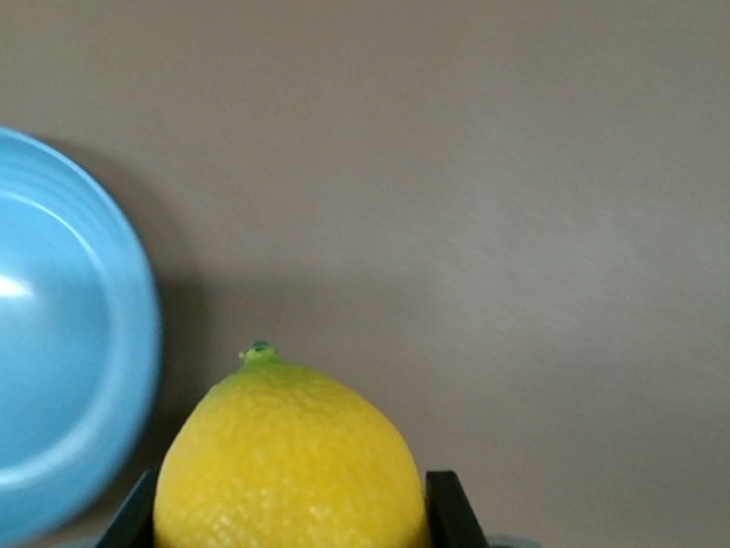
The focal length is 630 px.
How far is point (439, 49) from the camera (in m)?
0.31
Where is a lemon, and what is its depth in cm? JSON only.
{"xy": [291, 517], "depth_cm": 11.4}
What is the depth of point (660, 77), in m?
0.31
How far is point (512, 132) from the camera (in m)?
0.31
